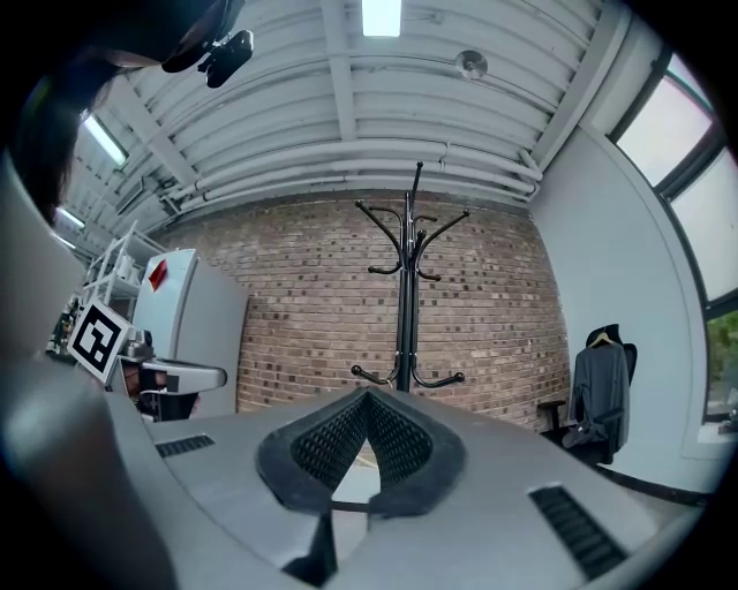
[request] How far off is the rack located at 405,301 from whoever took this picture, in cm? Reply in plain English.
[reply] Roughly 47.6 centimeters.
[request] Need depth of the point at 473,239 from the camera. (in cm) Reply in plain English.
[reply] Around 132.1 centimeters.
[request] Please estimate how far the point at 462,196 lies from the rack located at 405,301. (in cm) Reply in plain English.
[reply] It comes to 165.2 centimeters.
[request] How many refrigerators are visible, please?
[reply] One.
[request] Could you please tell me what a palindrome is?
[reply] A palindrome is a word or phrase that reads the same forwards and backwards, such as "level".
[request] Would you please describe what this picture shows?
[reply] A fisheye view past a gripper's dark textured fingers shows a room with a brick wall, a tall stand with curved hooks, a pale fridge on the left, and a garment hanging near a window on the right.
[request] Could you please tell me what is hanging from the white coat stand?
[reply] The coat stand is black, and it looks empty.
